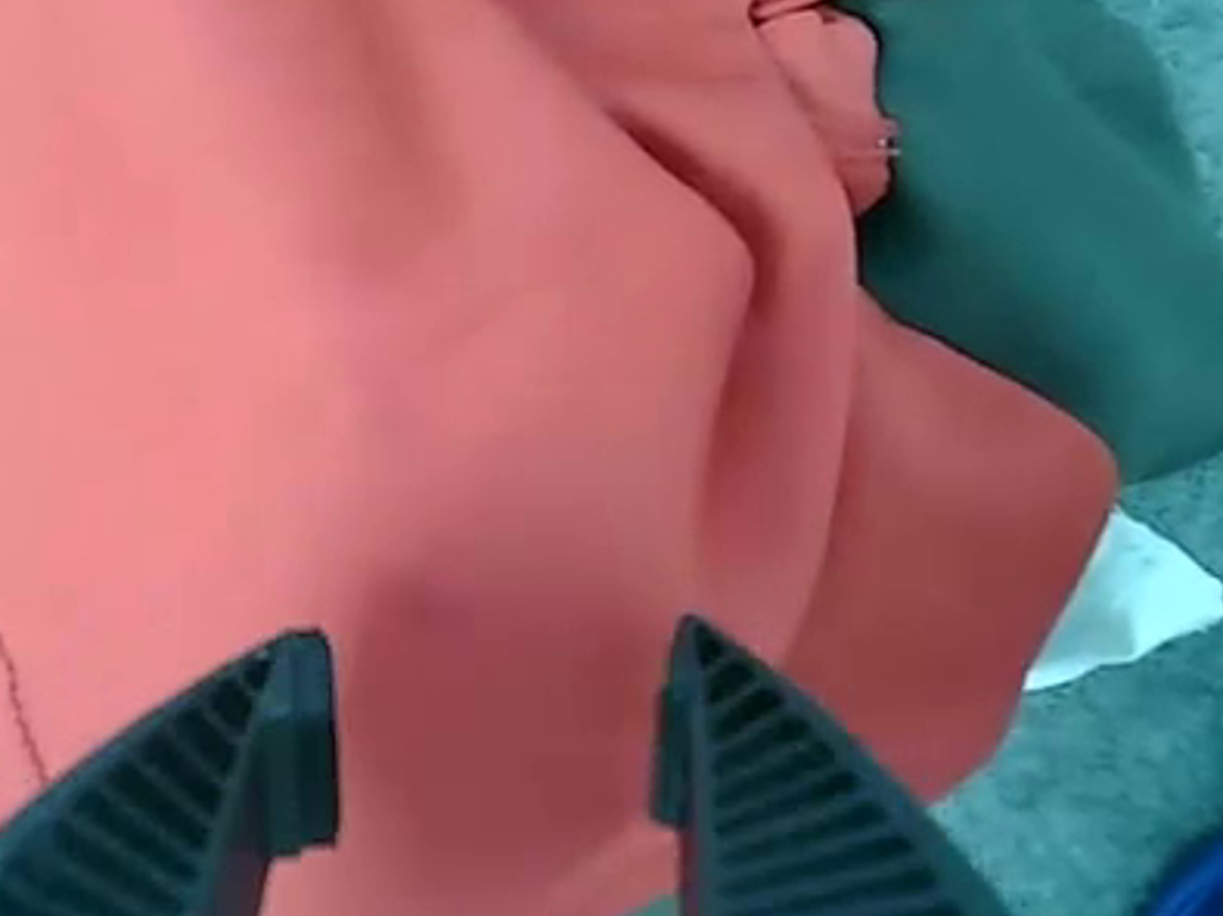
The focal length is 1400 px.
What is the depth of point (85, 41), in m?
0.162
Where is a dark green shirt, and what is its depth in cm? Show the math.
Pixel: (1047, 190)
Edge pixels: (873, 296), (1190, 153)
Span in pixels = sqrt((1190 - 873)^2 + (296 - 153)^2) = 348 px
Actual span ≈ 5.0 cm
Depth = focal length * actual span / span in pixels = 1400 * 5.0 / 348 = 20.1 cm
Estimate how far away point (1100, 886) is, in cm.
26.4
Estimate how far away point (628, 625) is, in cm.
13.5
